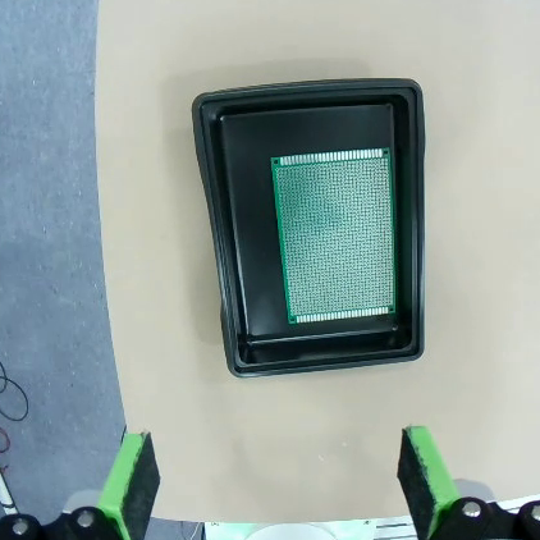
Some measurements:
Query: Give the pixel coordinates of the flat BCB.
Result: (335, 239)
